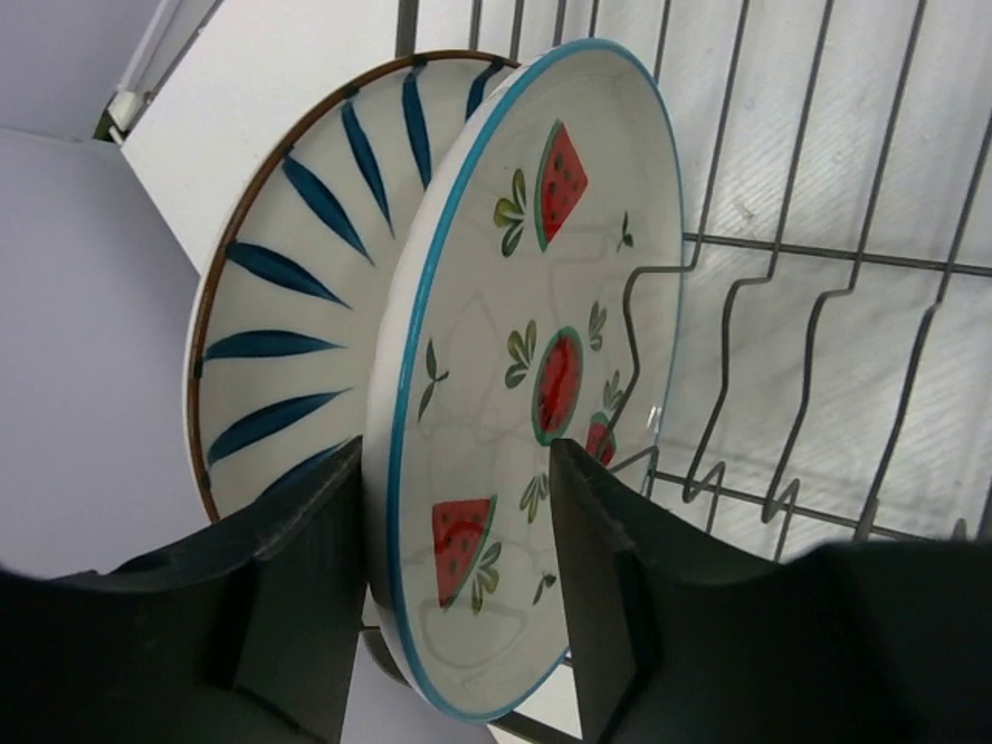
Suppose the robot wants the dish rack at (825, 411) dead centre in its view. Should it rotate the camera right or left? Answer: Right
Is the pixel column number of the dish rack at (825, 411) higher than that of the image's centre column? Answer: Yes
